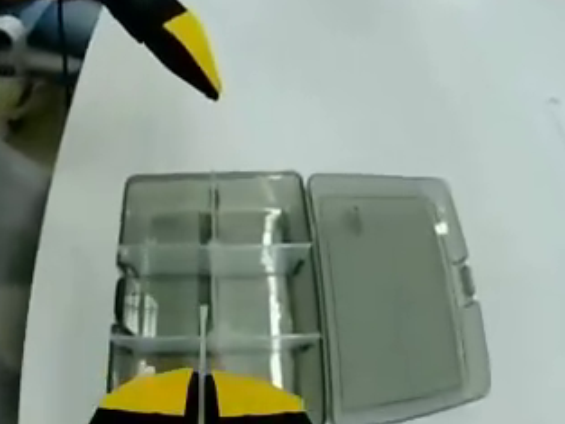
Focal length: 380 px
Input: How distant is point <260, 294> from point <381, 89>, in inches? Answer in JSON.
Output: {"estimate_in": 9.5}
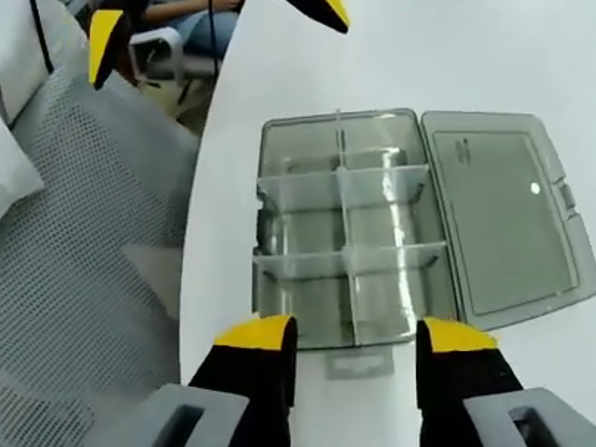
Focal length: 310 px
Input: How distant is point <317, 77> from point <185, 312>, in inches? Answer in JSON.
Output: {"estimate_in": 10.1}
